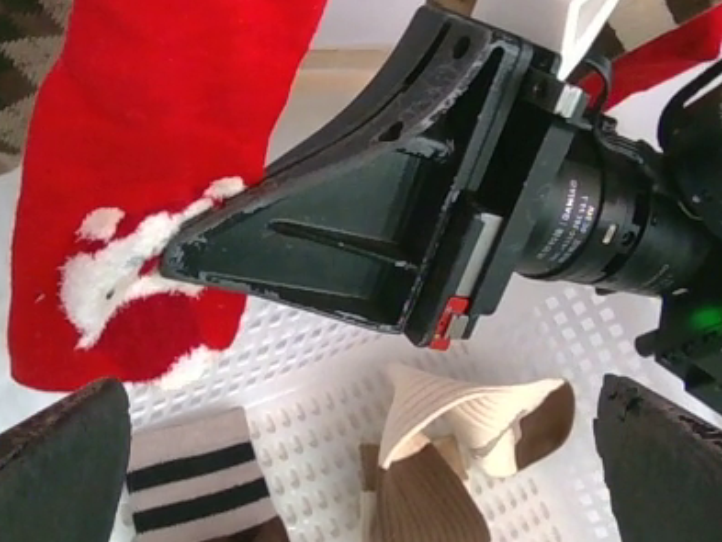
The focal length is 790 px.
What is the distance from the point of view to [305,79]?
1.718ft

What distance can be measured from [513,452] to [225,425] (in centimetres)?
17.8

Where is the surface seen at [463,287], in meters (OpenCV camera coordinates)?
(0.033, 0.005, 0.253)

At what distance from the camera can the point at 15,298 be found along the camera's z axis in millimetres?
227

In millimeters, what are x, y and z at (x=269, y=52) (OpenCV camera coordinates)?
(-23, -56, 204)

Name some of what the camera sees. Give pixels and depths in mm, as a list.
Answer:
- pinched sock [175,94]: 208 mm

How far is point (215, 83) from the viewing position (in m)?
0.208

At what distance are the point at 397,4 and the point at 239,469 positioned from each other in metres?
0.386

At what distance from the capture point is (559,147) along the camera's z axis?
239 mm

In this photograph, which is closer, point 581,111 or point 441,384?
point 581,111

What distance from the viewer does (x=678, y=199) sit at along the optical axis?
27.8 cm

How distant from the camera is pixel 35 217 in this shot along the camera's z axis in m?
0.220

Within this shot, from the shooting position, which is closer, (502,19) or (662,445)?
(662,445)

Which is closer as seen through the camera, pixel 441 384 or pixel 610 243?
pixel 610 243

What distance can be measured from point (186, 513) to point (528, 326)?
232 mm

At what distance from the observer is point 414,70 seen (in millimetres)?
255

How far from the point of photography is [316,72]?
52.6 centimetres

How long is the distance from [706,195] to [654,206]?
2.0cm
